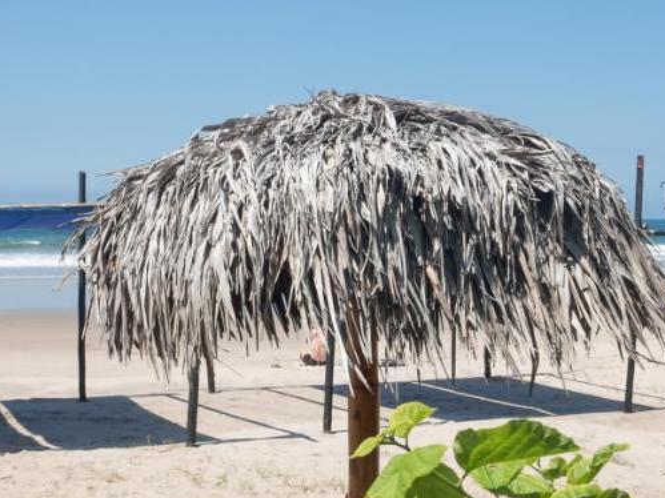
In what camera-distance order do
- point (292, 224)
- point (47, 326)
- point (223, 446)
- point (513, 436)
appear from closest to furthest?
point (513, 436) < point (292, 224) < point (223, 446) < point (47, 326)

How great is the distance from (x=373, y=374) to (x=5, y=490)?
406 cm

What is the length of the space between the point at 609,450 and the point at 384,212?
2.16 meters

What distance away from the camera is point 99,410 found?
32.2ft

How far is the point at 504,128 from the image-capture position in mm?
3918

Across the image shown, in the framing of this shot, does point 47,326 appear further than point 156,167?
Yes

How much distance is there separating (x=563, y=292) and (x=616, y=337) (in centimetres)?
36

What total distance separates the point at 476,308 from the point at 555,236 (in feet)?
1.29

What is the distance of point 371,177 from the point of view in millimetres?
3489

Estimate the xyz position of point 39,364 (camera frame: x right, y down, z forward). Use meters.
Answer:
(-3.87, 1.53, 13.22)

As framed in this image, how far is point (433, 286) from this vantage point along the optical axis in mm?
3552

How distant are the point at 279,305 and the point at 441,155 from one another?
819mm

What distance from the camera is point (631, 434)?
848 cm

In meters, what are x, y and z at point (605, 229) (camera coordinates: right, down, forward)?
(1.02, -0.07, 3.73)

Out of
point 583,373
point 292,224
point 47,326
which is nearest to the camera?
point 292,224

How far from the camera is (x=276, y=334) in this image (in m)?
3.76

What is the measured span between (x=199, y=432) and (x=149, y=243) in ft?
17.4

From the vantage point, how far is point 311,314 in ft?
11.5

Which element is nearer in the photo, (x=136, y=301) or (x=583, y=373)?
(x=136, y=301)

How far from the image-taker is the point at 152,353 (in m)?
3.96

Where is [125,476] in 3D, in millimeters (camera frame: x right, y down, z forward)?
(-1503, 1656, 7282)

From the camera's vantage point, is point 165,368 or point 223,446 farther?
point 223,446

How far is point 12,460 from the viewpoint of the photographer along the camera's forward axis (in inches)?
301
